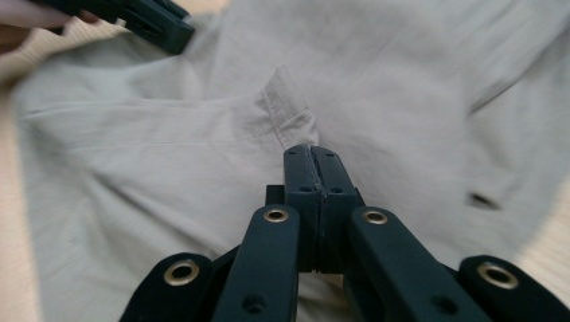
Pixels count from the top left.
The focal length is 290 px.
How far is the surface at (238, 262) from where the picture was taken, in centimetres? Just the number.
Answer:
5.9
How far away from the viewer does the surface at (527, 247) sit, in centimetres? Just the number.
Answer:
14.2
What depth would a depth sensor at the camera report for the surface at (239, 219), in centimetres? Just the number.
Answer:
15.4
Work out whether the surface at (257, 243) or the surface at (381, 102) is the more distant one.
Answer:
surface at (381, 102)
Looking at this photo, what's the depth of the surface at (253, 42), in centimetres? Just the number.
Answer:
22.1
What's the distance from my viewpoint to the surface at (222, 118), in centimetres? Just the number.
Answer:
19.5
